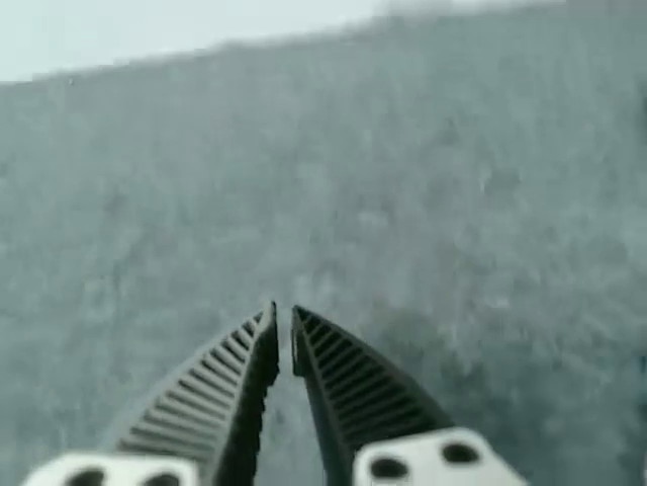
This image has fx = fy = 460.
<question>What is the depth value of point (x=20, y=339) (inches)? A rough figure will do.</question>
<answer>9 inches</answer>
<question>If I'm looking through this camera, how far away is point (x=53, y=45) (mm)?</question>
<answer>364 millimeters</answer>
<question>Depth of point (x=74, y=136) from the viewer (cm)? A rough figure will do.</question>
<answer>31 centimeters</answer>
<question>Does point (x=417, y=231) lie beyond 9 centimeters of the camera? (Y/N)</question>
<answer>Y</answer>
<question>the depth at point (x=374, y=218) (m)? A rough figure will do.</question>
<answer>0.23 meters</answer>
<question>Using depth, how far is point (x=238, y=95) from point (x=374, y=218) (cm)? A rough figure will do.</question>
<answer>15 centimeters</answer>
